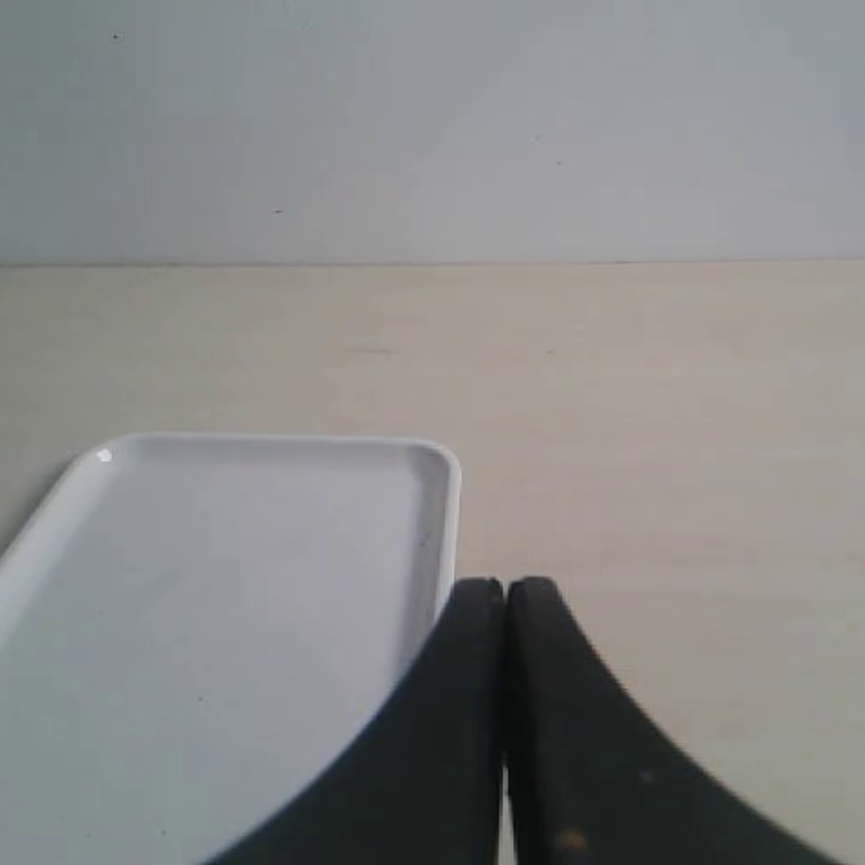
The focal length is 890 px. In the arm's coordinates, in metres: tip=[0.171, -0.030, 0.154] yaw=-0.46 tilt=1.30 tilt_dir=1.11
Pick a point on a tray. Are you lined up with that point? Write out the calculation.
Tray: pixel (213, 602)
Where the gripper would land if lowered straight down: below the picture
Error right in the picture: about -0.117 m
Error up in the picture: about 0.181 m
Picture right, in the arm's axes = (cos(yaw), sin(yaw)) = (cos(-0.46), sin(-0.46)) = (0.896, -0.444)
Picture up, in the arm's axes = (-sin(yaw), cos(yaw)) = (0.444, 0.896)
Move = error right * picture right + error up * picture up = -0.117 * (0.896, -0.444) + 0.181 * (0.444, 0.896) = (-0.024, 0.214) m
New position = tip + move = (0.171, -0.030) + (-0.024, 0.214) = (0.147, 0.184) m
Length of the move = sqrt((-0.024)^2 + 0.214^2) = 0.215 m
Lined up (within 0.02 m)? 0.215 >= 0.02, so no
